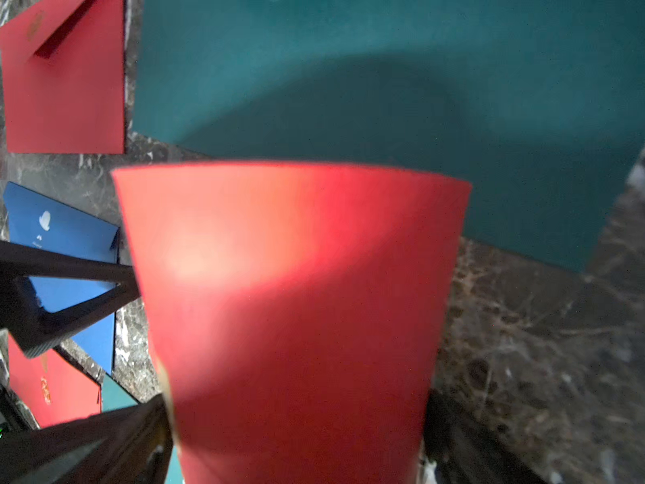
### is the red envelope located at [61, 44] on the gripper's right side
No

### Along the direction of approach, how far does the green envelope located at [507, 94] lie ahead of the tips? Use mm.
26 mm

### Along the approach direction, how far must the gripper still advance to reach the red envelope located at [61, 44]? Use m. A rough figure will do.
0.18 m

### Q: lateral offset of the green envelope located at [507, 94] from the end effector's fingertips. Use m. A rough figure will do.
Right by 0.06 m

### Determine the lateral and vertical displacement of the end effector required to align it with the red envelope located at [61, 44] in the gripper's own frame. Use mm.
Left by 181 mm; up by 125 mm

